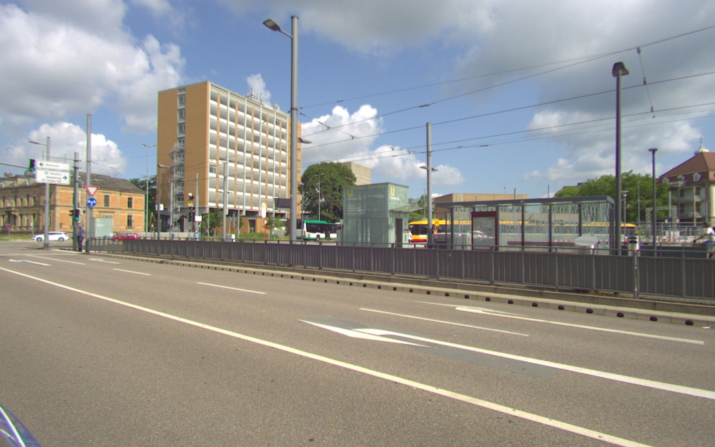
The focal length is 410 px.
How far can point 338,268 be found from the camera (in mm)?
12966

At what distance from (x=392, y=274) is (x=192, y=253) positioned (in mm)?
10732

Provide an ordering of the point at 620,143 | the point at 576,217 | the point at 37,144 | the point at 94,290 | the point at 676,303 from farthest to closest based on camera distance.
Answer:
the point at 37,144 > the point at 576,217 > the point at 94,290 > the point at 620,143 > the point at 676,303

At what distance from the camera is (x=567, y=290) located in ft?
30.1

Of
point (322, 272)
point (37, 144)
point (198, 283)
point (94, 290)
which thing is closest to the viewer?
point (94, 290)

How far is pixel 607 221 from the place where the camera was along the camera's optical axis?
18.0 metres

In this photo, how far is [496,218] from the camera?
67.8 ft

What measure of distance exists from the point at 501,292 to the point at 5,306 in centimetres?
1033

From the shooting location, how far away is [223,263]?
16755mm

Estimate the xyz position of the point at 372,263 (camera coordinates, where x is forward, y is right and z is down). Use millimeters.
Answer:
(12253, 431, 1169)

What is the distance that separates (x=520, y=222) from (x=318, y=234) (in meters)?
47.5

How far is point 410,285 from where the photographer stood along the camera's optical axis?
1135 centimetres

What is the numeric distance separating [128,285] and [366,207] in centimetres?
1709

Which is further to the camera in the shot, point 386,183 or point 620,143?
point 386,183

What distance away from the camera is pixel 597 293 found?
875 cm

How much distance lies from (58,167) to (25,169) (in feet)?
6.27

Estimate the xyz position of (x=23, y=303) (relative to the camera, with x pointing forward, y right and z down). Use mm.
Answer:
(7725, -6509, 1511)

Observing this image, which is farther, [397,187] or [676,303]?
[397,187]

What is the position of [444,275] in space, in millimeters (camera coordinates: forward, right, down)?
(10812, 2262, 1311)

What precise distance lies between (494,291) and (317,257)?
19.4 ft

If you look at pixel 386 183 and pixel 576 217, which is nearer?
pixel 576 217

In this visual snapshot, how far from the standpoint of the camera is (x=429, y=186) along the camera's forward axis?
22.9 metres

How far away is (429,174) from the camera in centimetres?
2298
